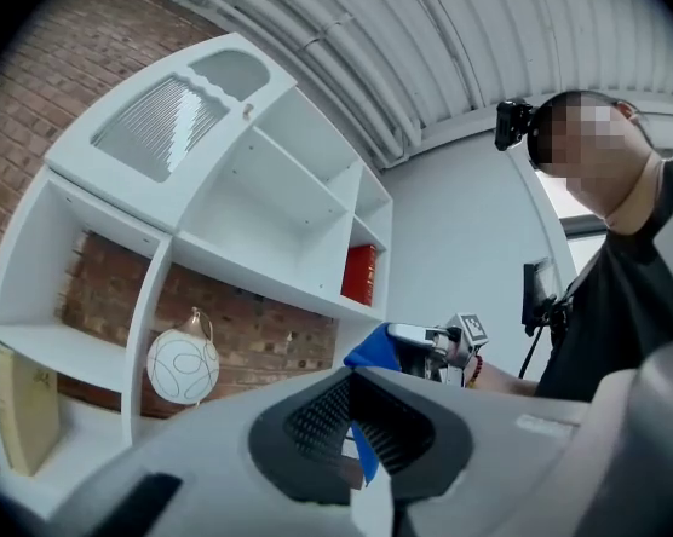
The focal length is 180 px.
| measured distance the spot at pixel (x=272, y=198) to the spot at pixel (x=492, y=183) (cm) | 126.5 |
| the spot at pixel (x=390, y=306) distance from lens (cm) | 105.7 |
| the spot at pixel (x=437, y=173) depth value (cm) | 120.7 |
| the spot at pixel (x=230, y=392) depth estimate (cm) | 50.2 |
